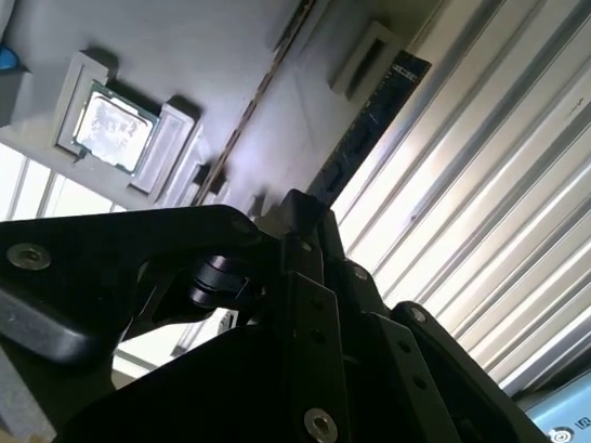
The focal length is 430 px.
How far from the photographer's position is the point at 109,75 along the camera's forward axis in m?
0.210

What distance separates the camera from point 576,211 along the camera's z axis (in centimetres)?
25.2

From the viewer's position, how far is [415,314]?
4.40 inches

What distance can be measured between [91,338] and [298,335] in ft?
0.114

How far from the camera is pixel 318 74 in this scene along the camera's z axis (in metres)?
0.214

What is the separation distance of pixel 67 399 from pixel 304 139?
0.184 m

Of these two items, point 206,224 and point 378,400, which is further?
point 206,224

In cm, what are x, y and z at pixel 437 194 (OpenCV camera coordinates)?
(8.3, -1.6, 25.0)

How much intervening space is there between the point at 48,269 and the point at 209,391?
0.112 feet

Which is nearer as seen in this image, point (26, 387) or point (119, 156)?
point (26, 387)

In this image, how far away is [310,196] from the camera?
148 mm

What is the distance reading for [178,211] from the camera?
10.3cm

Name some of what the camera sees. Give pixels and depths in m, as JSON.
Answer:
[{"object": "ram", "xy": [378, 116], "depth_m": 0.142}]

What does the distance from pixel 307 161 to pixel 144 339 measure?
0.180m

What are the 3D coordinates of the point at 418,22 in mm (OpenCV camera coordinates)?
(58, -94, 205)

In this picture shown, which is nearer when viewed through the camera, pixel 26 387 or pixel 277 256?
pixel 26 387

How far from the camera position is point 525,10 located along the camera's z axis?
208 millimetres

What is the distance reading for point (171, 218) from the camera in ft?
0.327
